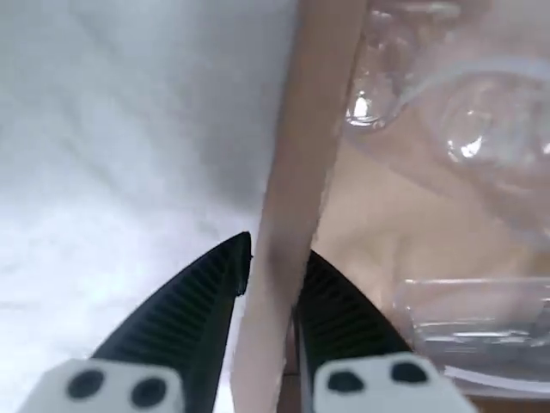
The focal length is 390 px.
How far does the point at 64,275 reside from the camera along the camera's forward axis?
0.509 feet

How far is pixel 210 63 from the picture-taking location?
0.142 m

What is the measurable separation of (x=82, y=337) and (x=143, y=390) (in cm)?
11.0

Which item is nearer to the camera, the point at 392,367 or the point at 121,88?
the point at 392,367

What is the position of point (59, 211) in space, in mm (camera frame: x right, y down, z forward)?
(-84, 2, 147)

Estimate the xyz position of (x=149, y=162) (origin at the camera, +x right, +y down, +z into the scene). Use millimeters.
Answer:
(-52, -17, 150)

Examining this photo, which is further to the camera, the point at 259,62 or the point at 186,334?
the point at 259,62

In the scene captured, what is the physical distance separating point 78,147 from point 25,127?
0.017 m

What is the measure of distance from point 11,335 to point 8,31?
0.381ft

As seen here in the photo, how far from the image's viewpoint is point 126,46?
0.133m

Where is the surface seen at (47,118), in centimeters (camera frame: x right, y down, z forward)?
(-8.1, -3.0, 13.4)

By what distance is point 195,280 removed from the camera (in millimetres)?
111

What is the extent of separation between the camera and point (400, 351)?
3.46 inches

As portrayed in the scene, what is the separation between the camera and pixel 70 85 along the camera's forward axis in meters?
0.132

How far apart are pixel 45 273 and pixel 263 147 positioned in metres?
0.099

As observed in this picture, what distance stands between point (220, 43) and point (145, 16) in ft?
0.085

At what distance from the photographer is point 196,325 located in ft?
0.313

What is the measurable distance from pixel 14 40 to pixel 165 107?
0.162 ft

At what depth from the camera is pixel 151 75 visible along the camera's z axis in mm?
138

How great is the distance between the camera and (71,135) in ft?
0.456

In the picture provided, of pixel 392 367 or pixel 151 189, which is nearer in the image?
pixel 392 367
